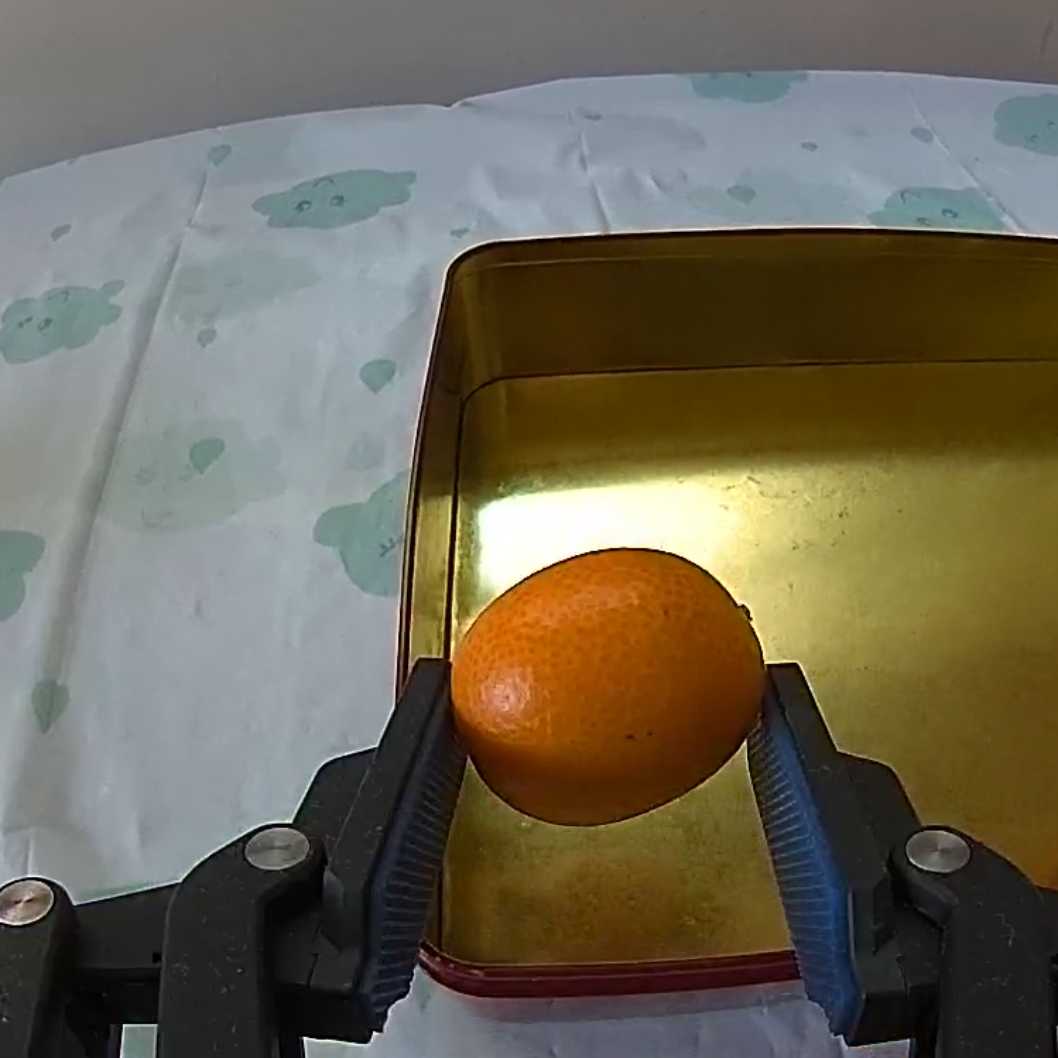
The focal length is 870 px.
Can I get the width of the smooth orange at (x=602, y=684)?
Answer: About 4 cm
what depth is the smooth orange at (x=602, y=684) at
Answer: About 10 cm
